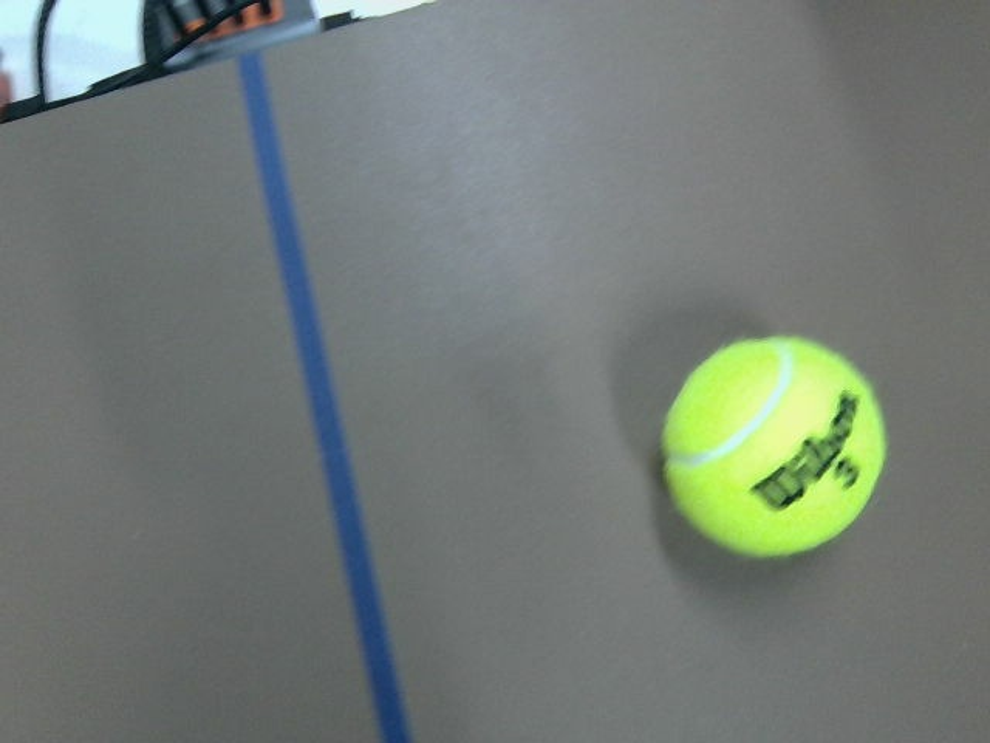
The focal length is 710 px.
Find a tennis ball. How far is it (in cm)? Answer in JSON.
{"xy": [775, 441], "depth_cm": 22.0}
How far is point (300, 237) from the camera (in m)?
0.290
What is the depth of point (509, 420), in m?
0.279
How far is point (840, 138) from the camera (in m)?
0.300
